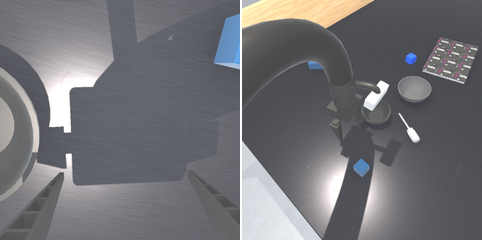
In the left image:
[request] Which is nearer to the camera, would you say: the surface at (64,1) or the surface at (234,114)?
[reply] The surface at (64,1).
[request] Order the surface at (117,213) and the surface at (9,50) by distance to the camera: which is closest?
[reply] The surface at (9,50).
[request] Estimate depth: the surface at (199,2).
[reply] 7 in.
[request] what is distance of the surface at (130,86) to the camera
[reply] 7 in.
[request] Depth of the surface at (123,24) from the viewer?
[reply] 7 in.
